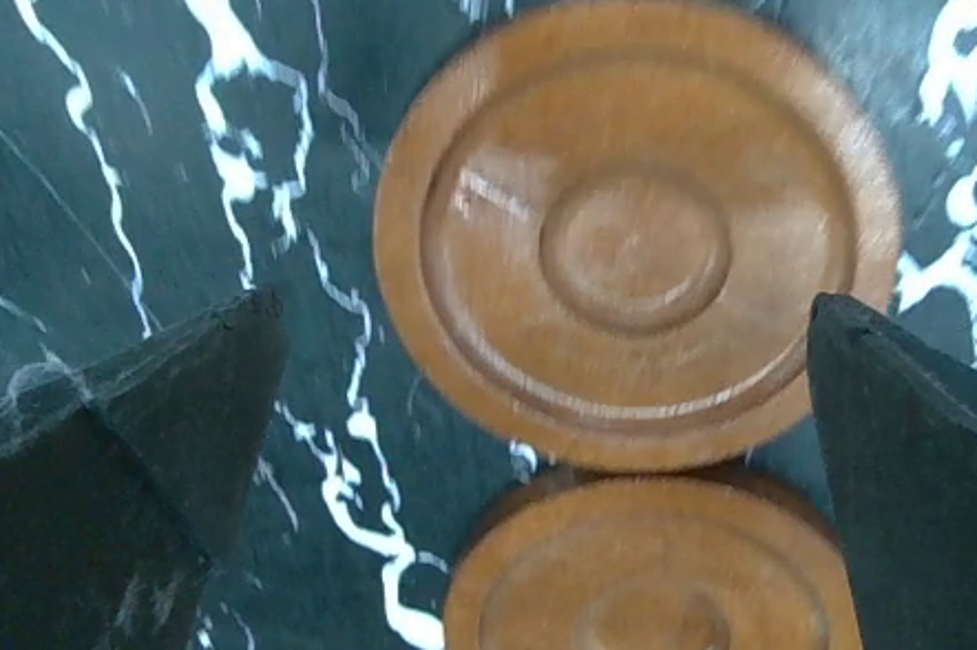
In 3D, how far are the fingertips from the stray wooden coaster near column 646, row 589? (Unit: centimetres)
12.6 centimetres
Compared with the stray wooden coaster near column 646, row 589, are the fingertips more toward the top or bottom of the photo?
top
